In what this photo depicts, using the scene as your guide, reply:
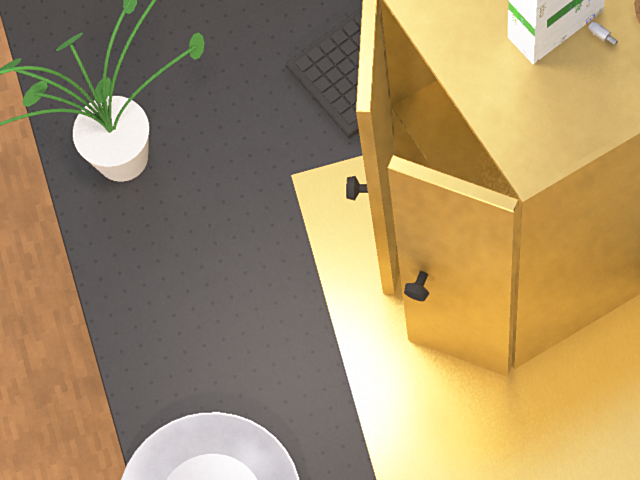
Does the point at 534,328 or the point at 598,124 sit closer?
the point at 598,124

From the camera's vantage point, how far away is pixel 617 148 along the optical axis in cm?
193.0

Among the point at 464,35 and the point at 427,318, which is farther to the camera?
the point at 427,318

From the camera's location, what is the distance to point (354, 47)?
8.449 feet

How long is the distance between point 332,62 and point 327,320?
0.338 m

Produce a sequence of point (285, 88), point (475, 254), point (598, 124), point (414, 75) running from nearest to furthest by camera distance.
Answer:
point (598, 124) → point (475, 254) → point (414, 75) → point (285, 88)

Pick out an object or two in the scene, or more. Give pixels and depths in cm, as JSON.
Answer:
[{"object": "plug", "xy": [602, 33], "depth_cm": 195.4}]

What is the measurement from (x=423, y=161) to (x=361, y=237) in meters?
0.128

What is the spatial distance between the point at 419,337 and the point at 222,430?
0.259 metres

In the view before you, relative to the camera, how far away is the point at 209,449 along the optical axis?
2420 millimetres

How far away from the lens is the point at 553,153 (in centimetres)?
192.7

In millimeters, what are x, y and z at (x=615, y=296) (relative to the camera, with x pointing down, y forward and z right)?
(66, 2397, 348)

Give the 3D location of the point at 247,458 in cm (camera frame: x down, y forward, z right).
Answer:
(25.9, 241.2, -8.6)

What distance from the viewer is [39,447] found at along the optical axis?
10.645ft

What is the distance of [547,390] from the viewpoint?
7.935ft

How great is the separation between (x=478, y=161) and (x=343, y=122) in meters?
0.356

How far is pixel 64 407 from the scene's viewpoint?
10.710ft

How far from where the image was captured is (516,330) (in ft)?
7.502
